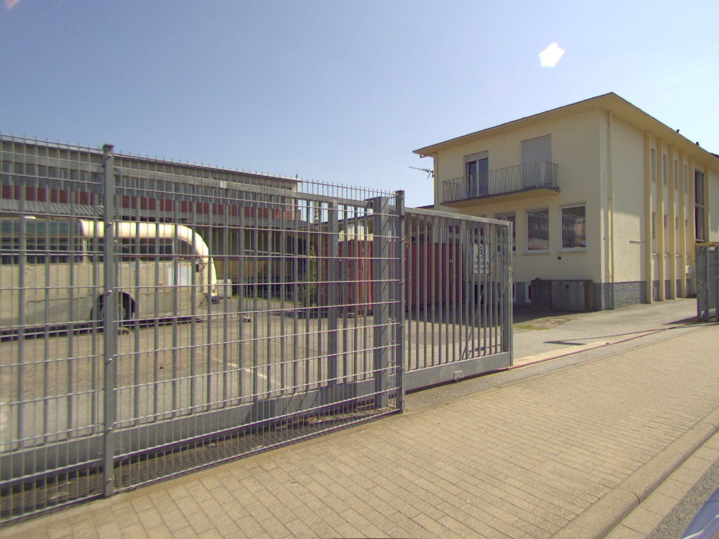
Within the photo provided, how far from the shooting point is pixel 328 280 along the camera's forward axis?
3745mm

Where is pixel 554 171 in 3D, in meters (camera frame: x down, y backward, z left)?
(-3.66, -16.99, -7.57)

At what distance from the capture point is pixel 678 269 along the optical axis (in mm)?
20262

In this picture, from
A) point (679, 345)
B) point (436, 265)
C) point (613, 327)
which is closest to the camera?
point (436, 265)

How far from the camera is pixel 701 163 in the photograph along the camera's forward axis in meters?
23.5

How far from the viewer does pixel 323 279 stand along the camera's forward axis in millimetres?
4168

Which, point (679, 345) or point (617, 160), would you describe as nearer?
point (679, 345)

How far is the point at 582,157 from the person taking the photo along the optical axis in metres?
16.2

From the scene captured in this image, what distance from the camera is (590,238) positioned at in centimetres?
1598

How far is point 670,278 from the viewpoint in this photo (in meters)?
20.1

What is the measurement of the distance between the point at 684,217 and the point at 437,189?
12252mm

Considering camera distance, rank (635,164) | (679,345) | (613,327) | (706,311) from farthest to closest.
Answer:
1. (635,164)
2. (706,311)
3. (613,327)
4. (679,345)

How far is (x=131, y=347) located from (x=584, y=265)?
1479 centimetres

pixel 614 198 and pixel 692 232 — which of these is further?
pixel 692 232

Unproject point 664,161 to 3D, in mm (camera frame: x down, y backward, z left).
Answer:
(-4627, -19261, -13563)

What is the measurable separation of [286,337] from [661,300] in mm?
17635

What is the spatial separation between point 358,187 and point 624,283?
1647cm

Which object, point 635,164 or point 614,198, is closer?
point 614,198

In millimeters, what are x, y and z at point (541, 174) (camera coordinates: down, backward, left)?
(-3620, -17452, -7258)

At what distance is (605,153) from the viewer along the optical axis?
1574cm

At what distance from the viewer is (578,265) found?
53.7 ft

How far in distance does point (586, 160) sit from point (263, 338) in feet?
43.8

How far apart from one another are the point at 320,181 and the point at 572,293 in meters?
15.4
